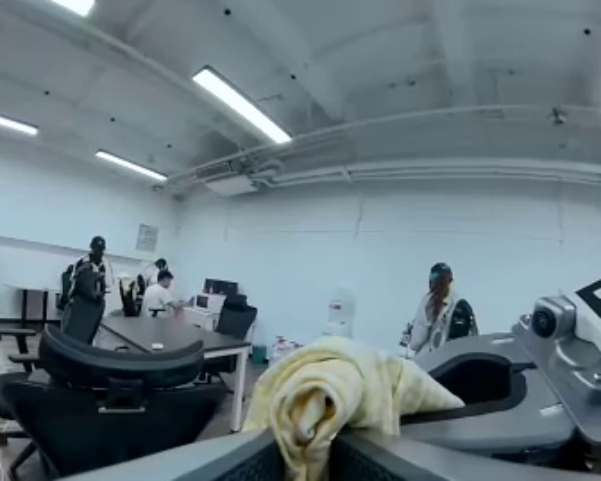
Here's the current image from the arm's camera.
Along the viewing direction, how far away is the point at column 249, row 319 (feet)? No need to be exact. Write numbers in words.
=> nine feet
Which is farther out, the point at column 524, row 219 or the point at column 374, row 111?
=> the point at column 374, row 111
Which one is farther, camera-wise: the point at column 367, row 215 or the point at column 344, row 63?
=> the point at column 367, row 215
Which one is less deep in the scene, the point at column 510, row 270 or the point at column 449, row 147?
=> the point at column 510, row 270
